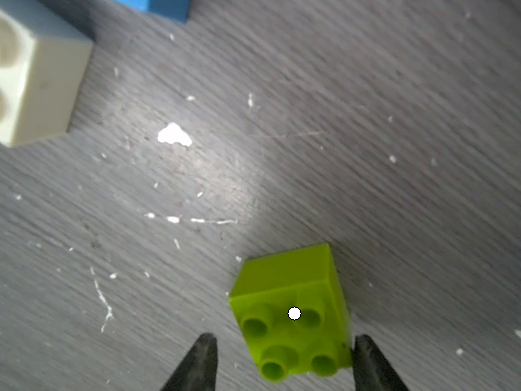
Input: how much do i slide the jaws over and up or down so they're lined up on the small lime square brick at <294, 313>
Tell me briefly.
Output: Approximately 0.3 inches to the left and 0.9 inches up.
